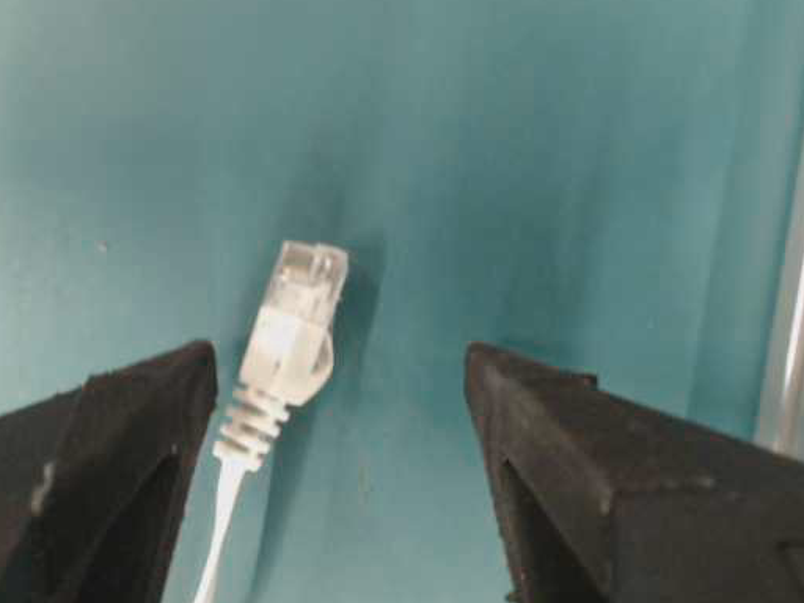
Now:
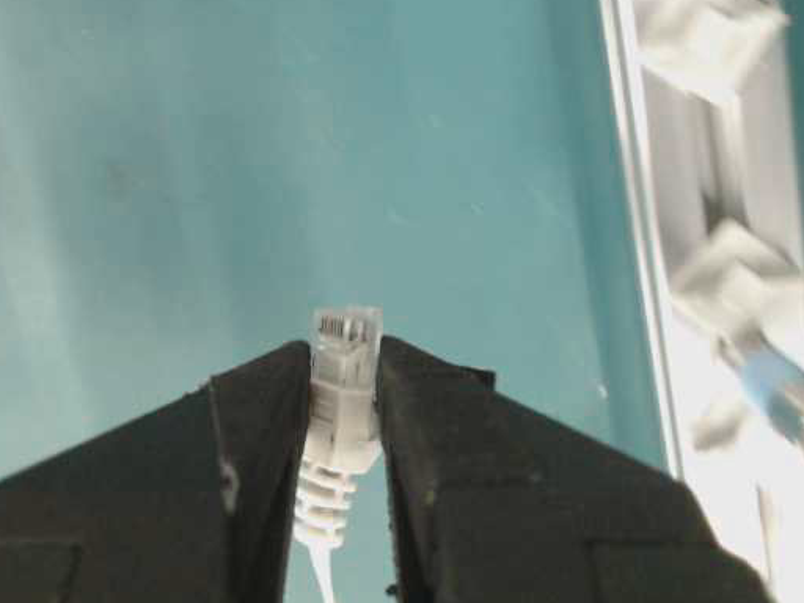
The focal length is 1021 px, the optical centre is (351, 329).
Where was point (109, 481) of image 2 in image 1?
on the gripper
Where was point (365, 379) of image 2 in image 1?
moved
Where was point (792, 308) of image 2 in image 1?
out of view
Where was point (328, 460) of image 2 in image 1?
moved
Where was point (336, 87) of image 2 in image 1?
[408, 431]
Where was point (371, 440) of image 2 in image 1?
moved
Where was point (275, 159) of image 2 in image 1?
[298, 491]
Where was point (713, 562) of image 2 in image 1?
on the gripper
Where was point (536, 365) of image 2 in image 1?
out of view
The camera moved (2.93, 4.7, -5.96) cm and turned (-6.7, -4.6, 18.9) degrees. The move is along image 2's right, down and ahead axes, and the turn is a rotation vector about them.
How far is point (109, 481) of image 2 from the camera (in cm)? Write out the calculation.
Match in image 1: it moves with the camera, so can't triangulate
Depth by eye ≈ 8.8 cm
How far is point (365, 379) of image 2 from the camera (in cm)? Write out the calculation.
Match in image 1: it moved, so can't triangulate
Depth by eye ≈ 15.8 cm
